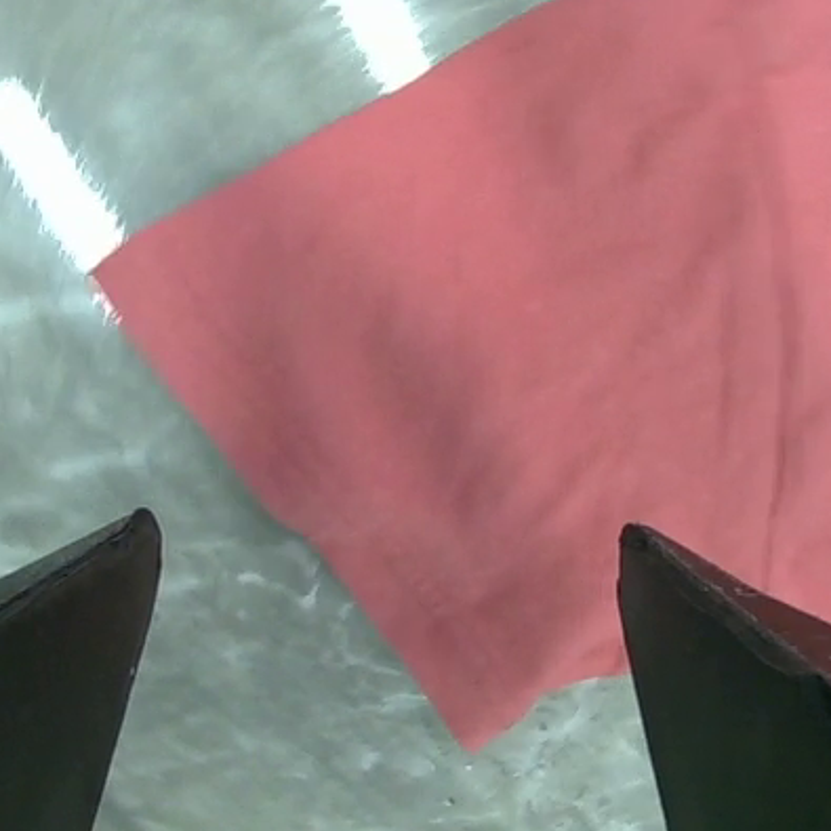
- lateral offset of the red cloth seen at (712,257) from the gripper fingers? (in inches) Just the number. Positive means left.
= -3.5
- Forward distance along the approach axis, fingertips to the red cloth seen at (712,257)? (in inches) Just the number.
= 4.2
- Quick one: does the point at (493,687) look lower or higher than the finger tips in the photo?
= lower
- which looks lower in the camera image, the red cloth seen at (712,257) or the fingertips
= the fingertips
